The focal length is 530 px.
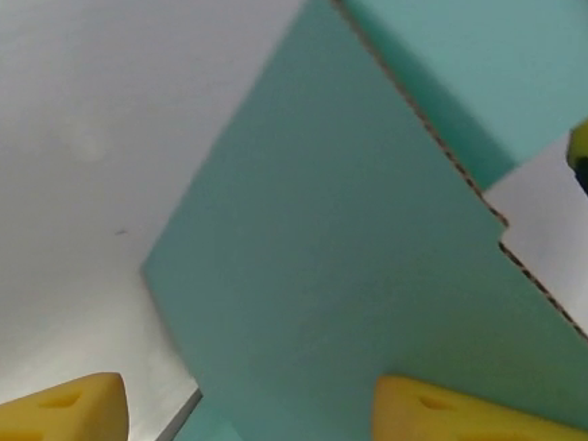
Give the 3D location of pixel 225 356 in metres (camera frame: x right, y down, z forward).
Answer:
(-0.018, 0.035, 0.135)

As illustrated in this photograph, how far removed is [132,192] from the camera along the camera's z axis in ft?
0.506

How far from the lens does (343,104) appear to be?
0.079 metres

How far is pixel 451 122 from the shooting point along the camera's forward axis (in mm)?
76

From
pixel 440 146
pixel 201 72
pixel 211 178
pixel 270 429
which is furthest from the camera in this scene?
pixel 201 72

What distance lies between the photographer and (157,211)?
15.9 centimetres

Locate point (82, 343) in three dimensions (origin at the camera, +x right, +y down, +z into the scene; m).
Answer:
(-0.056, 0.033, 0.138)

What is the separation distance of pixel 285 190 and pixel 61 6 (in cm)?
10.1

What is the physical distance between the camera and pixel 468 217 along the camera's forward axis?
7.3 cm

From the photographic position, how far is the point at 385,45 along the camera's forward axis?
0.249ft

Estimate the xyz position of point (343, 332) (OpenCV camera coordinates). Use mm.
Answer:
(9, 20, 99)

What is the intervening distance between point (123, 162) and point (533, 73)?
0.110 metres

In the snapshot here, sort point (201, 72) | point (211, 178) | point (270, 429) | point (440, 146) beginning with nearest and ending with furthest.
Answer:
point (440, 146) < point (211, 178) < point (270, 429) < point (201, 72)

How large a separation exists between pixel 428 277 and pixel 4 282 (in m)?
0.103

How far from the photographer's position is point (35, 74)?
0.455 ft

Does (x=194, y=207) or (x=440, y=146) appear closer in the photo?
(x=440, y=146)

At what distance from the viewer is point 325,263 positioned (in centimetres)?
9.5

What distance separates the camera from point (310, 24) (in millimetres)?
78

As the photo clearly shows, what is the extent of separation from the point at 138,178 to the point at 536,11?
4.35 inches

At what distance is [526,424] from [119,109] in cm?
13.1

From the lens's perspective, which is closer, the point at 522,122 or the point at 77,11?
the point at 522,122
